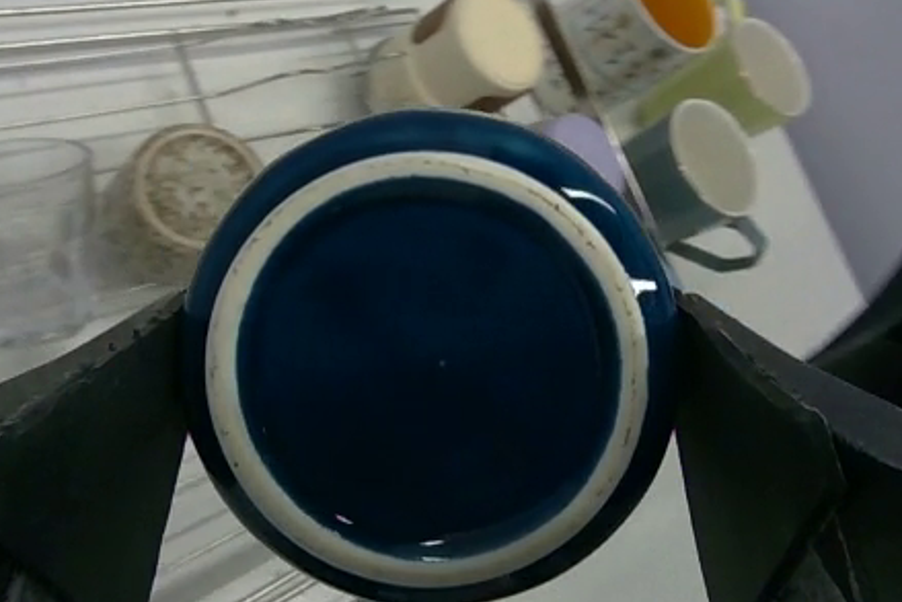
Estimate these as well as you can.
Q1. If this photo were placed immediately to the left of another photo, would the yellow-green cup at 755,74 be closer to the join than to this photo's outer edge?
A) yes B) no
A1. A

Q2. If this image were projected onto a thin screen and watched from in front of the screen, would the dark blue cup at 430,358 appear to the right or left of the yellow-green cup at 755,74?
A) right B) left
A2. B

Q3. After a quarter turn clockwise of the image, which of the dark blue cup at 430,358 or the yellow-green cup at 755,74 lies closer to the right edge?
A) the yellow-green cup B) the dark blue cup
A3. A

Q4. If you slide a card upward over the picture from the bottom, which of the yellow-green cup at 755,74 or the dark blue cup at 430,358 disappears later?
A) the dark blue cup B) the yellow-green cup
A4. B

